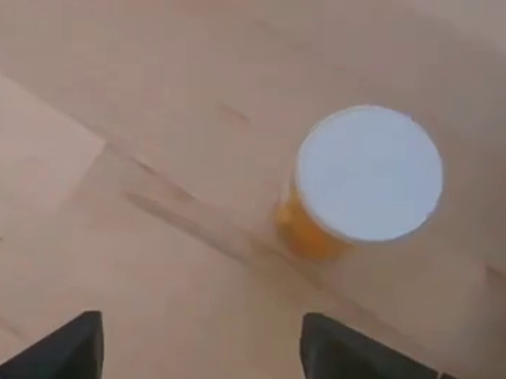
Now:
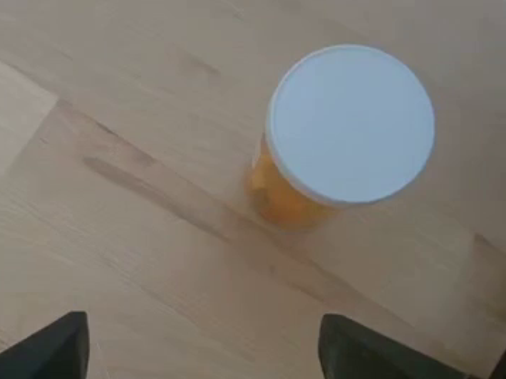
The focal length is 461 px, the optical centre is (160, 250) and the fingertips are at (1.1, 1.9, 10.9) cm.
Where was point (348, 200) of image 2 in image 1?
[364, 238]
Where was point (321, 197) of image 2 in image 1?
[341, 234]
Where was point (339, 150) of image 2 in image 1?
[358, 195]
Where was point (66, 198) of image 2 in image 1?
[111, 230]
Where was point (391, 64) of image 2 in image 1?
[405, 124]
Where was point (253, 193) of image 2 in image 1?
[280, 227]
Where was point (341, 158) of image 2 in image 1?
[360, 202]
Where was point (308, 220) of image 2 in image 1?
[329, 253]
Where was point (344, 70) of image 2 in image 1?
[364, 129]
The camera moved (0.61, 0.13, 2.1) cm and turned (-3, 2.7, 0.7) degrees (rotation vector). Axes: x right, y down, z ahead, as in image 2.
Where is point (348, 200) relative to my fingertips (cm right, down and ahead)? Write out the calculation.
Match in image 1: (364, 238)
Lens distortion: small
Corrected for the turn = (364, 238) rotated by (3, -2.7, -0.7) degrees = (339, 212)
Parallax in y = 212 - 200 = 12 px
Pixels from centre = 212 - 250 = -38 px
Depth = (focal length * move down - pixels from centre * move ahead) / parallax = (461 * 0.13 - (-38) * 2.1) / 12 = (59.93 - (-79.8)) / 12 = 139.73 / 12 = 11.6 cm
Right of the camera = (x - centre x) * depth / focal length = (348 - 160) * 11.6 / 461 = 4.7 cm
Down from the camera = (y - centre y) * depth / focal length = (200 - 250) * 11.6 / 461 = -1.3 cm
From the fingertips = (right, down, depth) - fingertips = (4.7, -1.3, 11.6) - (1.1, 1.9, 10.9) = (3.6, -3.2, 0.7) cm
Is that point where the fingertips would close? no
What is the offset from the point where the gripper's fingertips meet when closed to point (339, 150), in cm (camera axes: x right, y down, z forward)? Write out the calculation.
Match in image 1: (358, 195)
Lens distortion: small
Corrected for the turn = (358, 195) rotated by (3, -2.7, -0.7) degrees = (333, 169)
Parallax in y = 169 - 150 = 19 px
Pixels from centre = 169 - 250 = -81 px
Depth = (focal length * move down - pixels from centre * move ahead) / parallax = (461 * 0.13 - (-81) * 2.1) / 19 = (59.93 - (-170.1)) / 19 = 230.03 / 19 = 12.1 cm
Right of the camera = (x - centre x) * depth / focal length = (339 - 160) * 12.1 / 461 = 4.7 cm
Down from the camera = (y - centre y) * depth / focal length = (150 - 250) * 12.1 / 461 = -2.6 cm
From the fingertips = (right, down, depth) - fingertips = (4.7, -2.6, 12.1) - (1.1, 1.9, 10.9) = (3.6, -4.5, 1.2) cm
Is that point where the fingertips would close? no
